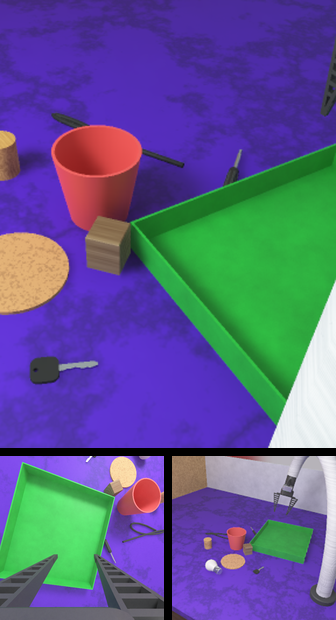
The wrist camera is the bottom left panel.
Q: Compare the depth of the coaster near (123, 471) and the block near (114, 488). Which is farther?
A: coaster
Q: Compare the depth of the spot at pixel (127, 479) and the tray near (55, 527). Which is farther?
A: spot at pixel (127, 479)
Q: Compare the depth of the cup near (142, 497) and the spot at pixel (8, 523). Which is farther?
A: cup near (142, 497)
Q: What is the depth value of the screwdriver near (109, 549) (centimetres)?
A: 27.1
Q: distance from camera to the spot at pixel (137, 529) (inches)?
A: 12.0
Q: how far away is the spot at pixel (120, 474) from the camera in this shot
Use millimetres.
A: 280
